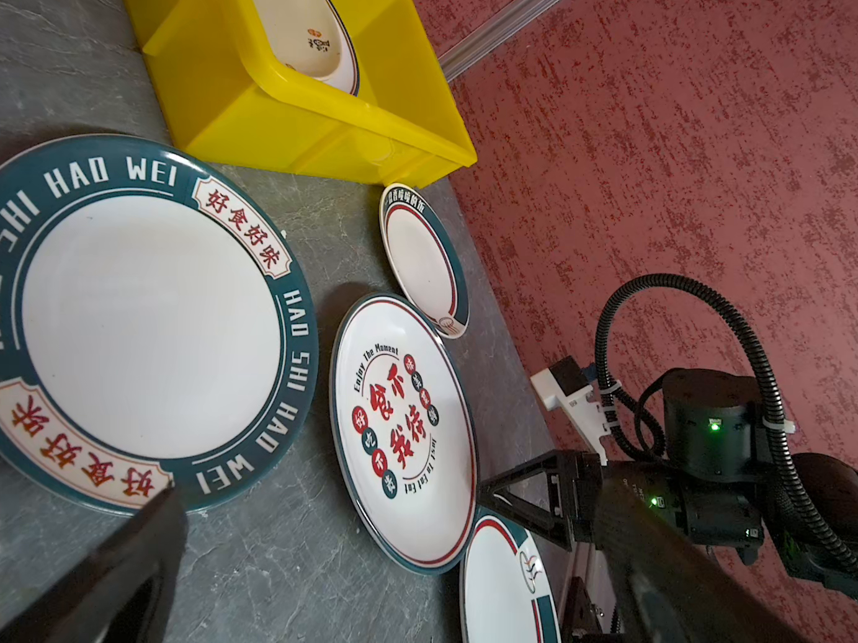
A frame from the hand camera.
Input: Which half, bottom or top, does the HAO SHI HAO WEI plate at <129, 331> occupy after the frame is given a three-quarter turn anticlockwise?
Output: top
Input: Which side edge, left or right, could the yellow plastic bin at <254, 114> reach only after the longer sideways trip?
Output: right
